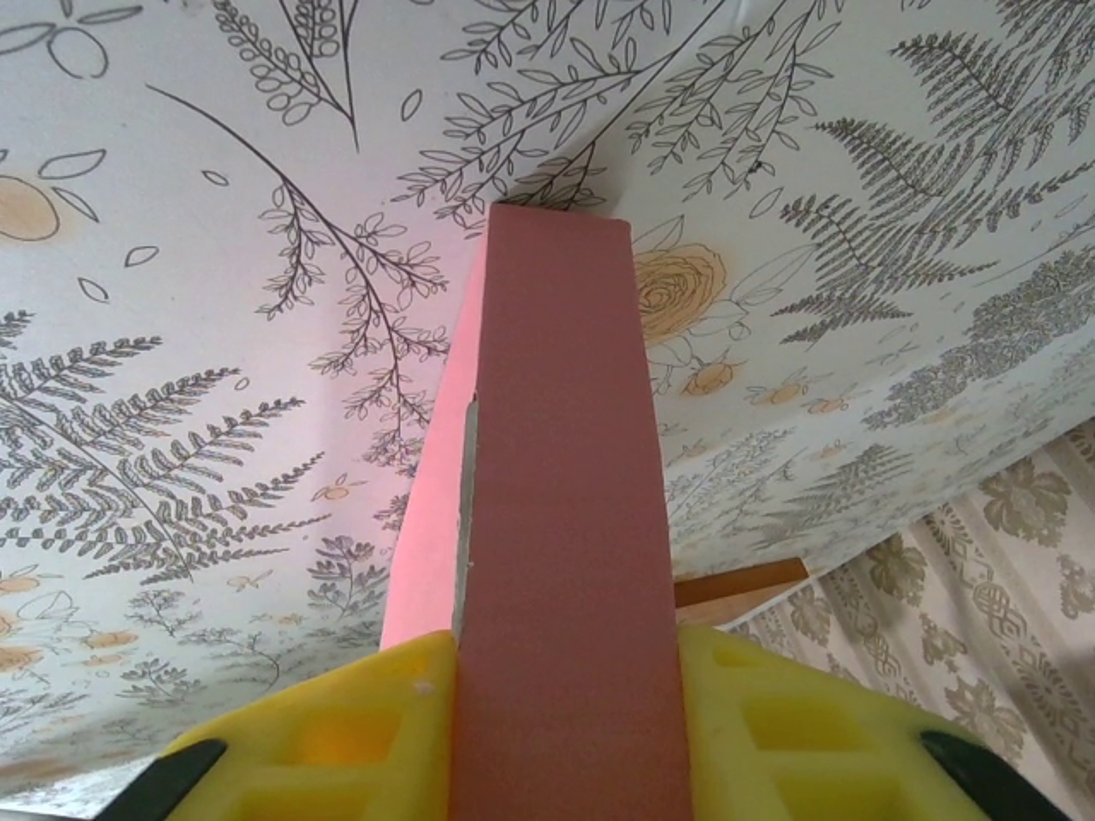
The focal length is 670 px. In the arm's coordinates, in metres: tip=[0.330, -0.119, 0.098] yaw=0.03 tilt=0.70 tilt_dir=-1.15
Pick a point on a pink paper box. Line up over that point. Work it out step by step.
Pink paper box: at (556, 513)
Spot straight below the gripper: (429, 231)
Offset right in the picture ≈ 0.003 m
Offset up in the picture ≈ 0.014 m, after correcting for the viewing angle (in raw pixels, the point is below the landing spot)
Picture right, in the arm's axes = (cos(yaw), sin(yaw)) = (cos(0.03), sin(0.03)) = (1.000, 0.030)
Picture up, in the arm's axes = (-sin(yaw), cos(yaw)) = (-0.030, 1.000)
Move = offset right × picture right + offset up × picture up = 0.003 × (1.000, 0.030) + 0.014 × (-0.030, 1.000) = (0.003, 0.014) m
Target = tip + move = (0.330, -0.119) + (0.003, 0.014) = (0.333, -0.105) m
Distance to move = √(0.003² + 0.014²) = 0.014 m
Lined up before the move (within 0.02 m)? 0.014 < 0.02, so yes
